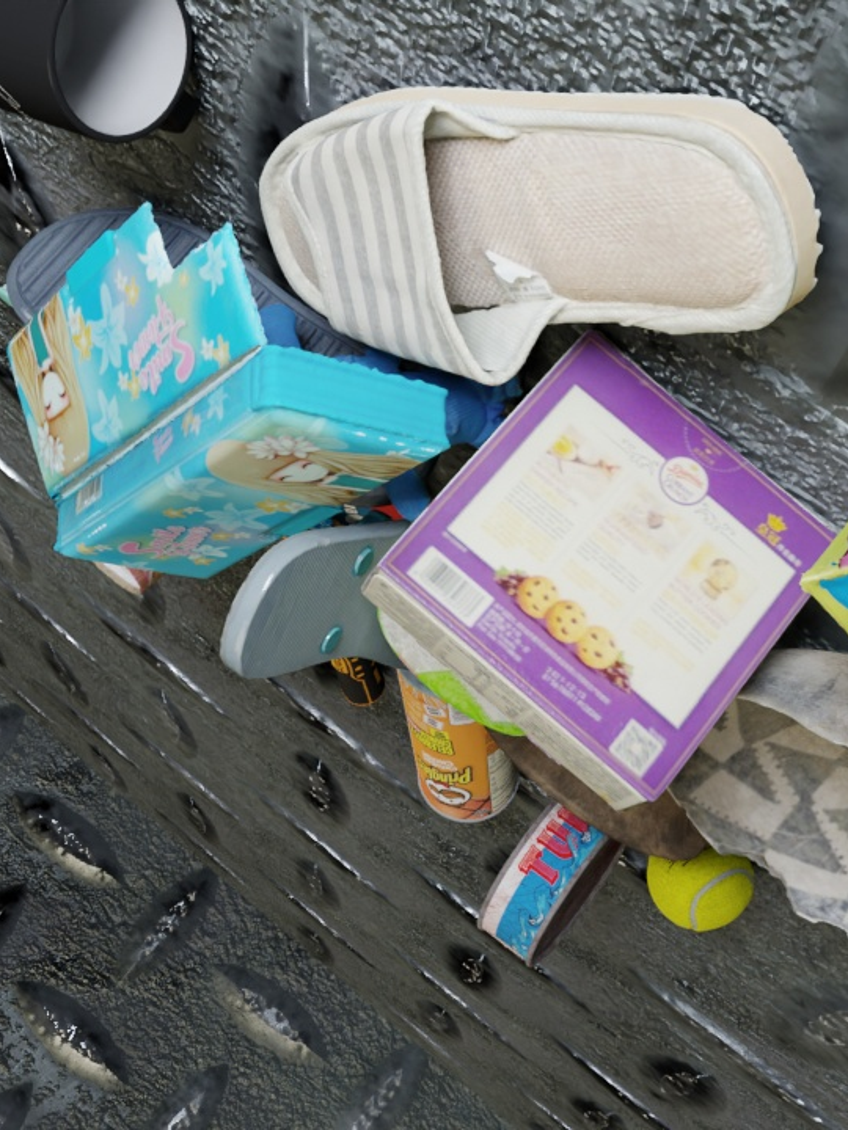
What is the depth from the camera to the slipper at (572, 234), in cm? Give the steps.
Edge pixels: (265, 227), (820, 245)
Real span across the line of sight ~ 21.5 cm
Span in the image = sqrt((820 - 265)**2 + (245 - 227)**2) = 555 px
Focal length ~ 1440 px
Distance = focal length * real span / span in the image = 1440 * 21.5 / 555 = 55.8 cm
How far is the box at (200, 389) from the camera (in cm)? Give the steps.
Edge pixels: (16, 392), (445, 392)
Real span across the line of sight ~ 19.7 cm
Span in the image = 445 - 16 = 429 px
Distance = focal length * real span / span in the image = 1440 * 19.7 / 429 = 66.1 cm
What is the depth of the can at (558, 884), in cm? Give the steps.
Edge pixels: (587, 823), (500, 943)
Real span across the line of sight ~ 10.2 cm
Span in the image = sqrt((587 - 500)**2 + (943 - 823)**2) = 148 px
Distance = focal length * real span / span in the image = 1440 * 10.2 / 148 = 99.2 cm
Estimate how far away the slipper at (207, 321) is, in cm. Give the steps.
Edge pixels: (32, 446), (444, 391)
Real span across the line of sight ~ 22.8 cm
Span in the image = sqrt((444 - 32)**2 + (446 - 391)**2) = 416 px
Distance = focal length * real span / span in the image = 1440 * 22.8 / 416 = 78.9 cm
